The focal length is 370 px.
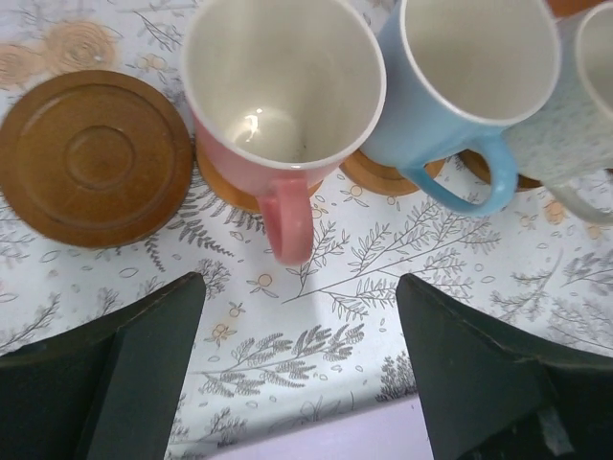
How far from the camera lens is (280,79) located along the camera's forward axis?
0.672 ft

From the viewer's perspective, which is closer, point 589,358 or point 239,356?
point 589,358

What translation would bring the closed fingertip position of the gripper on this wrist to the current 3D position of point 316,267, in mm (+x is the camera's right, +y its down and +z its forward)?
(9, 3, 99)

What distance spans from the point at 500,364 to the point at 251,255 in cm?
18.4

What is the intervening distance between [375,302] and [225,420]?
12.0cm

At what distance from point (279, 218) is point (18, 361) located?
0.337 ft

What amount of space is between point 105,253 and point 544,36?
0.262 metres

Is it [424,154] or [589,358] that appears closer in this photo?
[589,358]

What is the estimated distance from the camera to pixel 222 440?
223 mm

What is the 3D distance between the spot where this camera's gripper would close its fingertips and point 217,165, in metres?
0.067

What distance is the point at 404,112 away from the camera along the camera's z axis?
0.176 meters

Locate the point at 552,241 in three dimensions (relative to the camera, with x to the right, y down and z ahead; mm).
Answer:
(189, 5, 287)

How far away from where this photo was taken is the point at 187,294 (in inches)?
5.15

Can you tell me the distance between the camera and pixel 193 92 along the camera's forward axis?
0.452ft

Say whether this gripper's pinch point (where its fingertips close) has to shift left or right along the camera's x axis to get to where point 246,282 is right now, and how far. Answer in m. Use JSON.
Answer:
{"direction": "left", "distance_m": 0.036}

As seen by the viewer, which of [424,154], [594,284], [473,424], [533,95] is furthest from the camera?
[594,284]

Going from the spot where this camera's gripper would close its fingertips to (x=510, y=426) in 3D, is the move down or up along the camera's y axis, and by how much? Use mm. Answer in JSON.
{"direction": "down", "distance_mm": 18}

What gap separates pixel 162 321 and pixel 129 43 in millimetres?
215

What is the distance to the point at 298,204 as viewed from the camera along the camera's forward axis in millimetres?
152

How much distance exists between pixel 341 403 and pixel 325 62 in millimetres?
202

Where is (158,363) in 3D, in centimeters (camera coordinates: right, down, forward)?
(-4.3, 3.7, 10.5)

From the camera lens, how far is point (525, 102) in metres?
0.172

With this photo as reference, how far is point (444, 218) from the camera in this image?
10.67 inches

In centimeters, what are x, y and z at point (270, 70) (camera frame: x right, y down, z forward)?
(-2.1, -8.8, 19.9)

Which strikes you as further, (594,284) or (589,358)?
(594,284)

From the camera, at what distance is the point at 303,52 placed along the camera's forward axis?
0.181 m

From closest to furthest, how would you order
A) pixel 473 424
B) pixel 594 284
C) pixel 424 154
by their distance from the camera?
pixel 473 424, pixel 424 154, pixel 594 284
